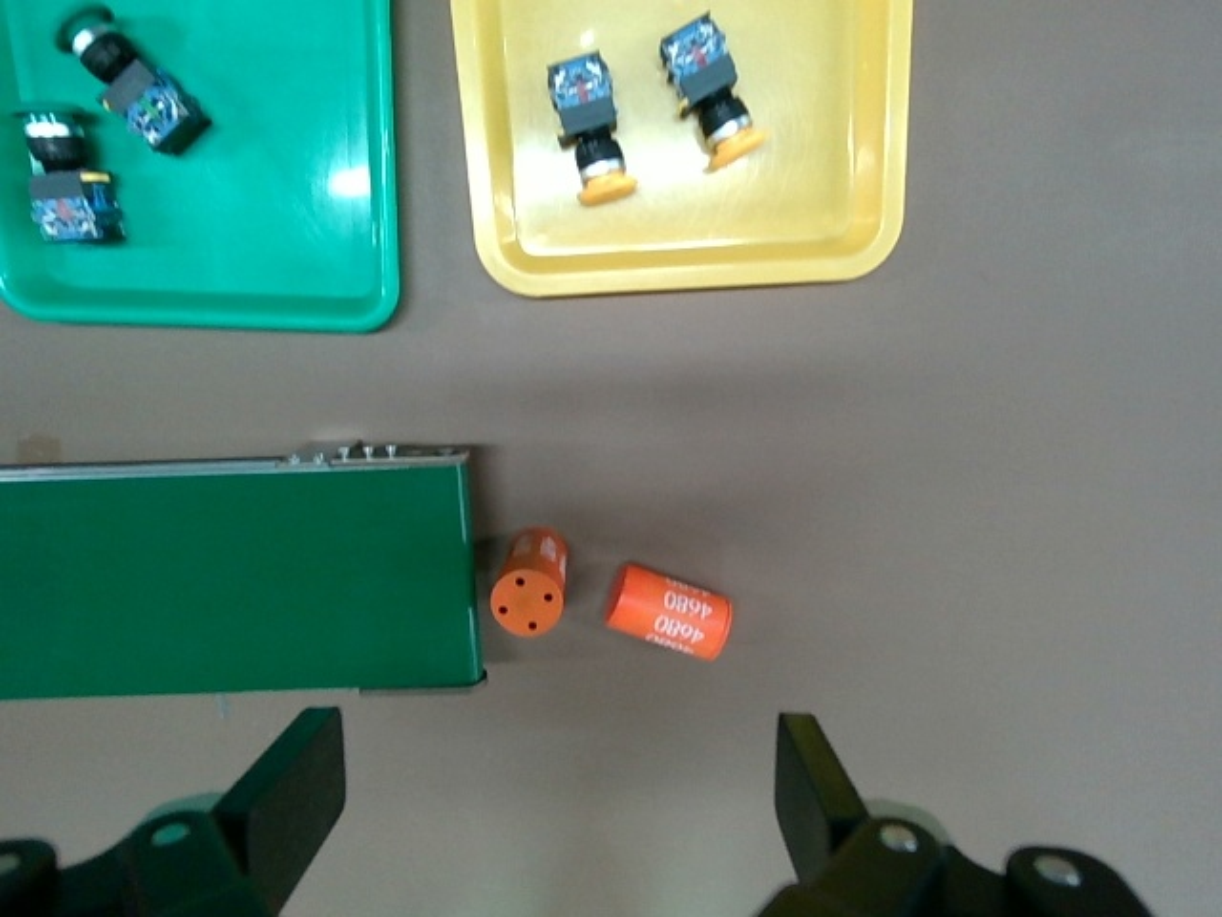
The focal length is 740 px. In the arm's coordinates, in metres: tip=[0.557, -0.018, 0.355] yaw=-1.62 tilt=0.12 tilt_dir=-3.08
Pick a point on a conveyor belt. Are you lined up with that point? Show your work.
Conveyor belt: at (230, 574)
Where the gripper would land: (588, 429)
Offset right in the image ≈ -0.225 m
Offset up in the image ≈ -0.076 m
Image right, in the arm's axes = (cos(yaw), sin(yaw)) = (cos(-1.62), sin(-1.62)) = (-0.049, -0.999)
Image up, in the arm's axes = (-sin(yaw), cos(yaw)) = (0.999, -0.049)
Move = offset right * image right + offset up * image up = -0.225 * (-0.049, -0.999) + (-0.076) * (0.999, -0.049) = (-0.065, 0.228) m
New position = tip + move = (0.557, -0.018) + (-0.065, 0.228) = (0.492, 0.210) m
Length of the move = sqrt((-0.065)^2 + 0.228^2) = 0.237 m
Lined up (within 0.02 m)? 0.237 >= 0.02, so no
